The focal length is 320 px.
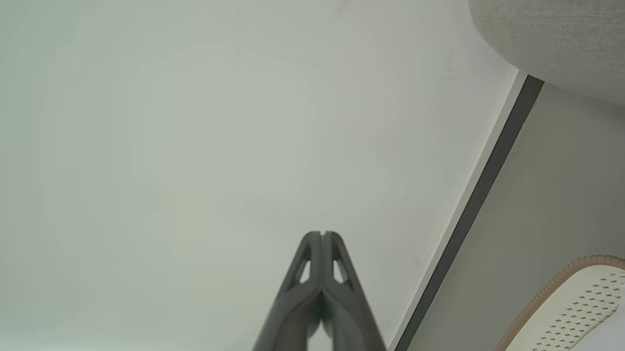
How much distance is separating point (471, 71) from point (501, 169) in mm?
242

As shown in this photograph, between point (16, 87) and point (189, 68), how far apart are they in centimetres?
33.1

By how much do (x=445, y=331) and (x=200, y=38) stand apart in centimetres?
89.5

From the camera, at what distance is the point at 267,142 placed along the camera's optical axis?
692 millimetres

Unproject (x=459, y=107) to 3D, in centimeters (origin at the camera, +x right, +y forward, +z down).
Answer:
(30.4, 67.1, -14.1)

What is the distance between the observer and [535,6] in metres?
0.261

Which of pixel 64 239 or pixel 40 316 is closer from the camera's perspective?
pixel 64 239

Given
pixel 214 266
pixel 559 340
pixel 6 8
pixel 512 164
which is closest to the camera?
pixel 559 340

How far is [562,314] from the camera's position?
1.299 ft

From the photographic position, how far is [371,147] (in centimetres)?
70.2

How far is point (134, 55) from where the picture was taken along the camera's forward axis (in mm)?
615

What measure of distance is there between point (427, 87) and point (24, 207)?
921 mm

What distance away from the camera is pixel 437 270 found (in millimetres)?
844

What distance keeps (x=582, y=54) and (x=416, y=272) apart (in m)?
0.724

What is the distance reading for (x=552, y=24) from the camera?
0.250 m

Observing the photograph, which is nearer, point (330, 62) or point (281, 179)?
point (330, 62)

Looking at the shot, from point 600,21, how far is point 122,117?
28.43 inches

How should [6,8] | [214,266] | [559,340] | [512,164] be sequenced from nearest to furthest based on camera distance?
[559,340] → [6,8] → [512,164] → [214,266]

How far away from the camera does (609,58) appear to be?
215mm

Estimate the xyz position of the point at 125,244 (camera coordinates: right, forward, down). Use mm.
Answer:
(-463, 787, 172)

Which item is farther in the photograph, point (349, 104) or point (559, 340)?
point (349, 104)

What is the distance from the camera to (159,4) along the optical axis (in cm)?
58.4

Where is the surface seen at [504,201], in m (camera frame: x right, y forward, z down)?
(0.433, 0.697, 0.056)
